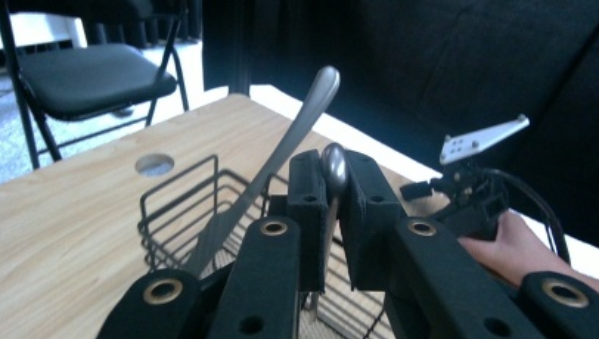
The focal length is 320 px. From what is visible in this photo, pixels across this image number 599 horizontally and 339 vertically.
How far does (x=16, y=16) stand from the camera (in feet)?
4.456

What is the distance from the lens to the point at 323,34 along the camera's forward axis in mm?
1329

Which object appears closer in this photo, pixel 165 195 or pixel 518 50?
pixel 165 195

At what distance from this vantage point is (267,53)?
150.7cm

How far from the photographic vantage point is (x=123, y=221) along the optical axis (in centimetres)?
35.6

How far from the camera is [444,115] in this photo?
45.96 inches

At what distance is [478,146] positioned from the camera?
33.1 cm

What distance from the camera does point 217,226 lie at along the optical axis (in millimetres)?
242

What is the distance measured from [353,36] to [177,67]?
674 mm

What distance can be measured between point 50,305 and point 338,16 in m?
1.273

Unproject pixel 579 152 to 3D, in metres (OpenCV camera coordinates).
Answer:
(0.852, -0.052, 0.968)

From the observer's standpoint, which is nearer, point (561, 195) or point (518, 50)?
point (518, 50)

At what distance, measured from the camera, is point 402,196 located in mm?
462

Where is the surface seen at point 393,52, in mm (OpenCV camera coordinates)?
(348, -437, 1188)

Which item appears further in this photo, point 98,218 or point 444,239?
point 98,218

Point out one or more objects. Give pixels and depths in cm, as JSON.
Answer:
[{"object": "metal utensil handle", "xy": [335, 168], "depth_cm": 9.5}]

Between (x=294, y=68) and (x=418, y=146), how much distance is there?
26.16 inches

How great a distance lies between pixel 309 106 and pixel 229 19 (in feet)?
4.065
